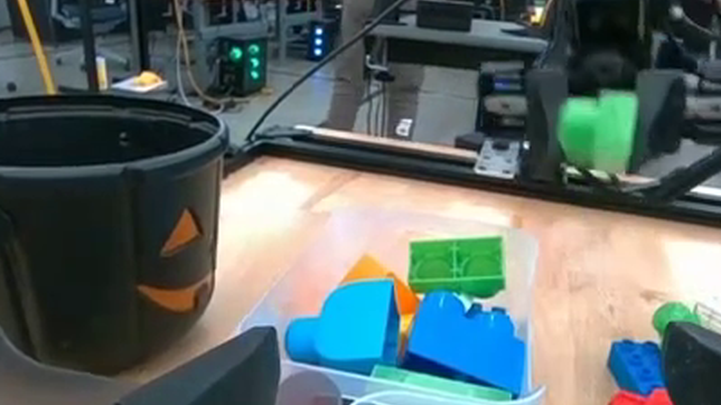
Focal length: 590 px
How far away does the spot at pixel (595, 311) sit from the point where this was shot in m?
0.462
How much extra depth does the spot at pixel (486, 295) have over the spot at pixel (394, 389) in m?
0.138
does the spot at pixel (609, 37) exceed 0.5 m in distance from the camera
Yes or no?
no
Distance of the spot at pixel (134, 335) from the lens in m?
0.342
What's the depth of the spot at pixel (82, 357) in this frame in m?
0.335
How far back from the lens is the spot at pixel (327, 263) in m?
0.488
